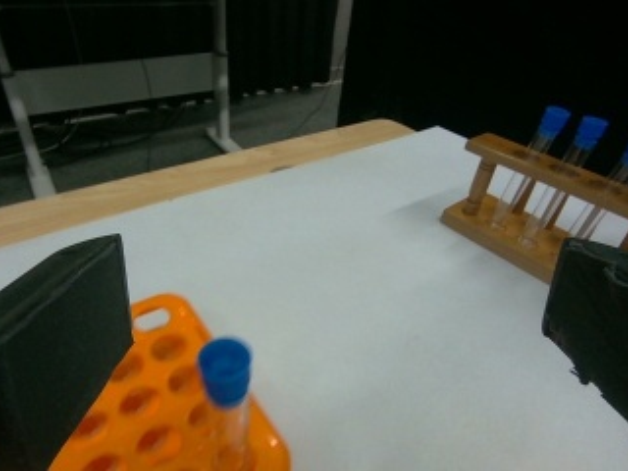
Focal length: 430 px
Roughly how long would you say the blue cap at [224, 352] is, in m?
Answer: 0.020m
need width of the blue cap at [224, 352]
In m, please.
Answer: 0.014m
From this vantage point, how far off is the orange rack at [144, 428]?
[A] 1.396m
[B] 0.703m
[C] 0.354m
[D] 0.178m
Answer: D
